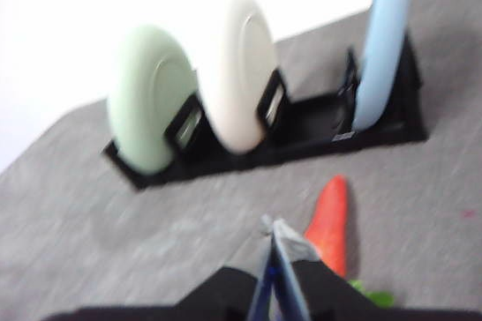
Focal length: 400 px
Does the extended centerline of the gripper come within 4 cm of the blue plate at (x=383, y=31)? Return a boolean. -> false
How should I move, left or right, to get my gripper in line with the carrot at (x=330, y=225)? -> right
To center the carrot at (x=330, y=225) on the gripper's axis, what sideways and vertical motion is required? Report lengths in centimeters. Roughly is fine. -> 5 cm to the right, then 11 cm down
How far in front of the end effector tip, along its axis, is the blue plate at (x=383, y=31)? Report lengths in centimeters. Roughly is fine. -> approximately 22 cm
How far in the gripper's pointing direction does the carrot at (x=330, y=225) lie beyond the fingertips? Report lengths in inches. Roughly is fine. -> approximately 7 in
